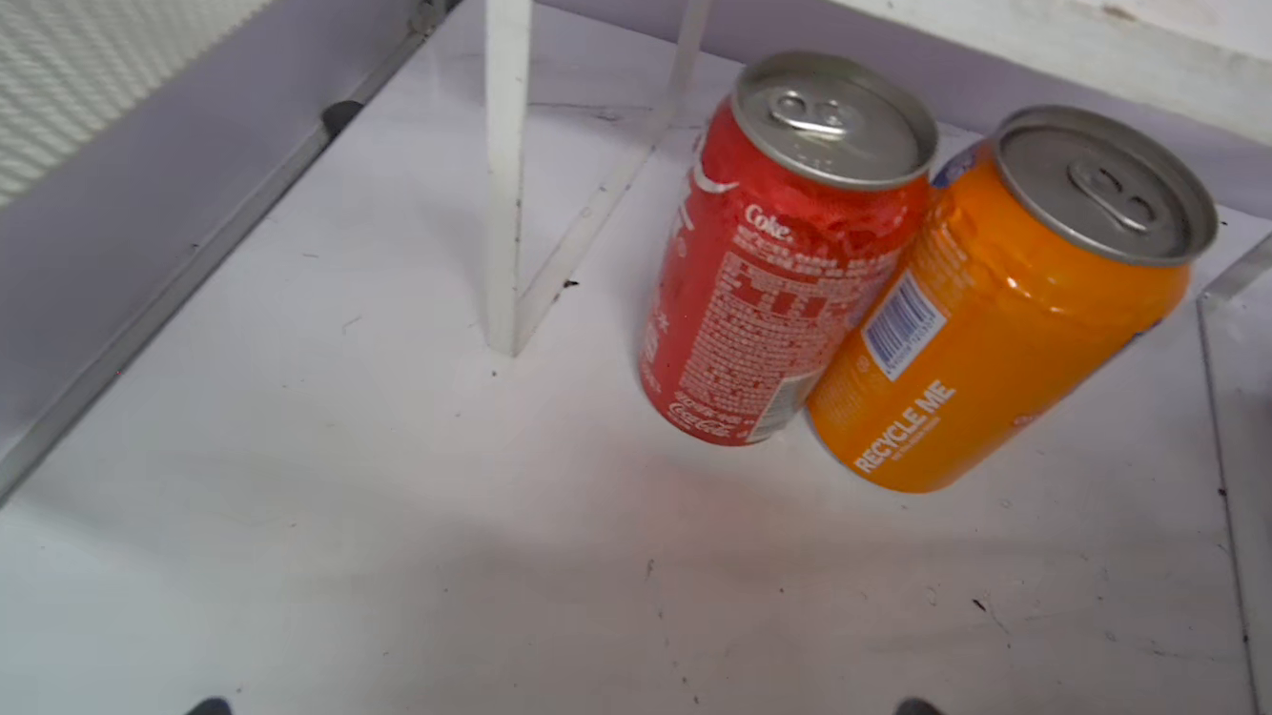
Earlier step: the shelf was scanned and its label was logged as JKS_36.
Estimate the camera's range to the red can at 780,256. 0.166 m.
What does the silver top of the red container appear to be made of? Metal, probably aluminium
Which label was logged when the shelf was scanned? JKS_36
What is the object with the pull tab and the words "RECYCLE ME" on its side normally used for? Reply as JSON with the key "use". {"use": "holding a drink"}
How much jaw opening does the red can at 780,256 require? 0.059 m.
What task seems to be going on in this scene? A gripper seems to be picking up or arranging drinks on a white shelf.
